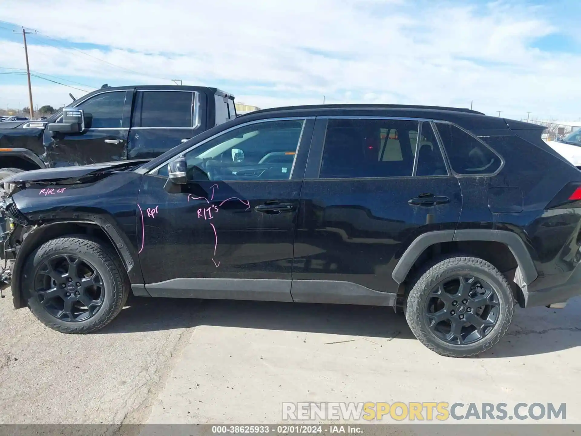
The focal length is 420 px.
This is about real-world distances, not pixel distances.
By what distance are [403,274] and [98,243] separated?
95.4 inches

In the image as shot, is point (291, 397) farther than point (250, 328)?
No

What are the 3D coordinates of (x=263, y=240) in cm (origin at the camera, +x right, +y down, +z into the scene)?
(-21, 17, 323)

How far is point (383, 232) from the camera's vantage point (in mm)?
3133

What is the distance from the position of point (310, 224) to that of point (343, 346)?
3.51 ft

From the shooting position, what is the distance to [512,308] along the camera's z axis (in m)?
3.18

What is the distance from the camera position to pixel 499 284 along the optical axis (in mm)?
3139

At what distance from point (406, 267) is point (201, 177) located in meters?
1.72

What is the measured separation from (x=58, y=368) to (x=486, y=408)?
2975mm

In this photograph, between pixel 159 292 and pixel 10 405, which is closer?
pixel 10 405

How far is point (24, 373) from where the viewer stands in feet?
9.86

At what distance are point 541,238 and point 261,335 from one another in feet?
7.51

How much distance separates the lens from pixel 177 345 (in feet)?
11.1

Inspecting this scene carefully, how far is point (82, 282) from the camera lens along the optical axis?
345 centimetres

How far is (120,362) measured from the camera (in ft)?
10.3

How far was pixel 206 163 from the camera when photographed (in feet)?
11.0

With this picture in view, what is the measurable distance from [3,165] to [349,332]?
5.63 metres

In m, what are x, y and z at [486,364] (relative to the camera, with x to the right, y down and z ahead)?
(1.50, 1.13, 3.25)

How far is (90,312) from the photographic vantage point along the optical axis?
11.5 feet

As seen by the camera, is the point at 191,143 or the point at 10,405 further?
the point at 191,143

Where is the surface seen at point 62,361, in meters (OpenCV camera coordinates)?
(-1.69, 1.07, 3.15)
